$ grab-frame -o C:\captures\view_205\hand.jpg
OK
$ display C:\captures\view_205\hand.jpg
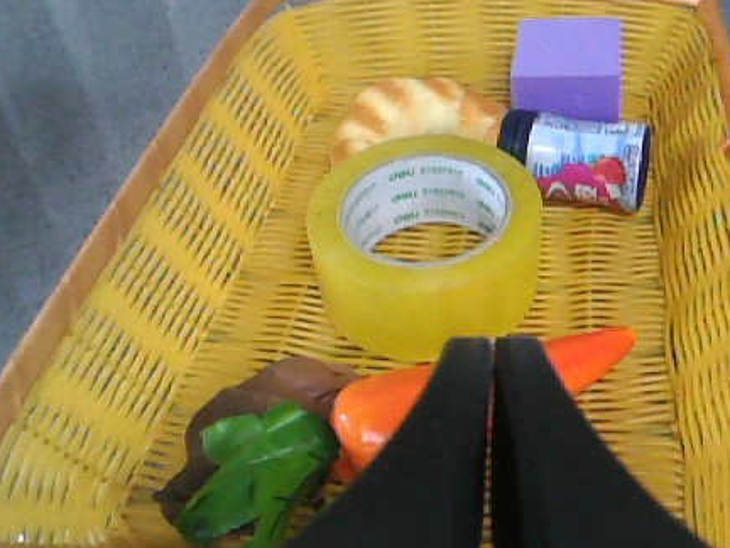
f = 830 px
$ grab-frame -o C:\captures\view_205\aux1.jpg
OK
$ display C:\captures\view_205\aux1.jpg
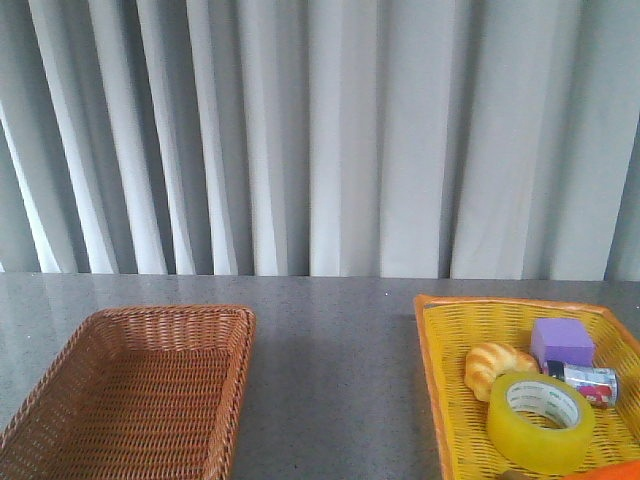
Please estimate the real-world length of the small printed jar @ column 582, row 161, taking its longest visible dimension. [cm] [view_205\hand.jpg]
7.2cm
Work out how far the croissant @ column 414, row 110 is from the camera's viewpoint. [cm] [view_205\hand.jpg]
46.5cm
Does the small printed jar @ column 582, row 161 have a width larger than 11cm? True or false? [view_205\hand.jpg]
false
